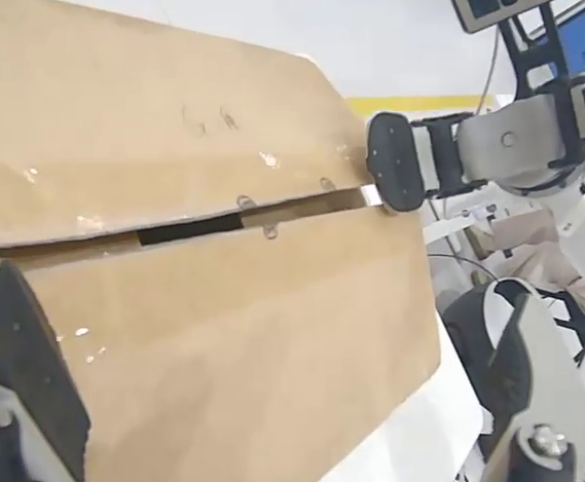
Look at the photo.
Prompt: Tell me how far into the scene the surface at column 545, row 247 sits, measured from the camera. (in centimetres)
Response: about 245.9 centimetres

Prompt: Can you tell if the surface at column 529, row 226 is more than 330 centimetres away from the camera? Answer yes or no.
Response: no

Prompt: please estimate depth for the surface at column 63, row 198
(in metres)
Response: about 0.177 metres

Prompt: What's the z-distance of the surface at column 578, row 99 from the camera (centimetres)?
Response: about 27.7 centimetres

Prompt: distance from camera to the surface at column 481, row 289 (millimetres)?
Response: about 2041 millimetres

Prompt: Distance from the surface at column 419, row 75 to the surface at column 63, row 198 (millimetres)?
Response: about 3492 millimetres

